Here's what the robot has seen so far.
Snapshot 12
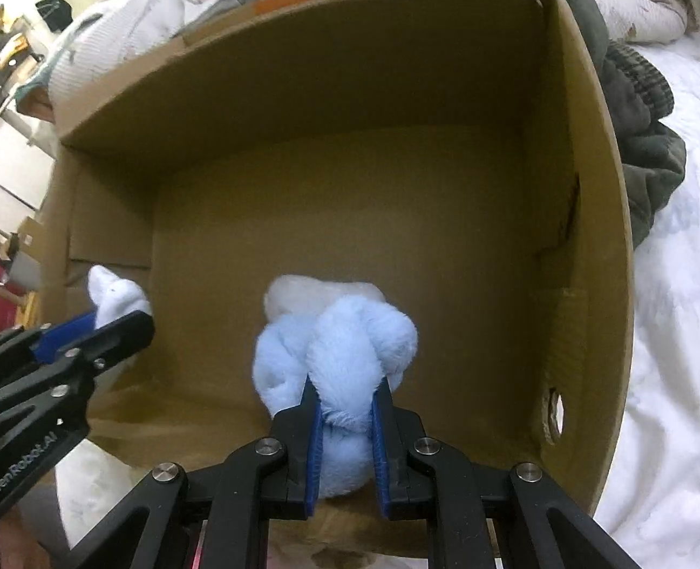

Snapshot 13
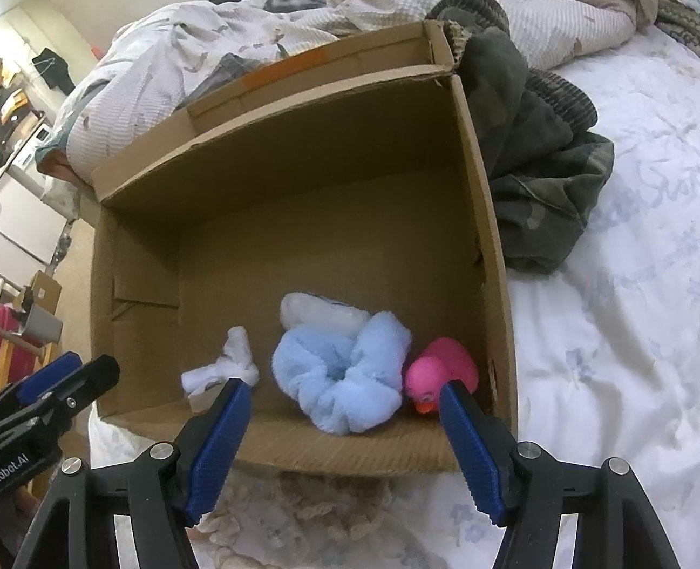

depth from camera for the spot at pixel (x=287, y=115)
around 16.1 centimetres
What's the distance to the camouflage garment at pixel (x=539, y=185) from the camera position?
around 18.7 centimetres
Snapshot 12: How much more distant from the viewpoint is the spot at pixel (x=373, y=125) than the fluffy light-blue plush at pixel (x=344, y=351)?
around 7.4 centimetres
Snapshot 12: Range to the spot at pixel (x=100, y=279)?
around 13.6 centimetres
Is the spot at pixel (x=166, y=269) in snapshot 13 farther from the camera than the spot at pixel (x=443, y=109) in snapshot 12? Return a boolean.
true
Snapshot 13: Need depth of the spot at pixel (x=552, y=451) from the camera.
around 16.4 centimetres
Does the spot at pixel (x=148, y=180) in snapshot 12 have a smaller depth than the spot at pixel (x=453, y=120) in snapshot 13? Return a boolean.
false
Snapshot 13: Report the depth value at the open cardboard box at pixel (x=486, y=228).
around 13.1 centimetres
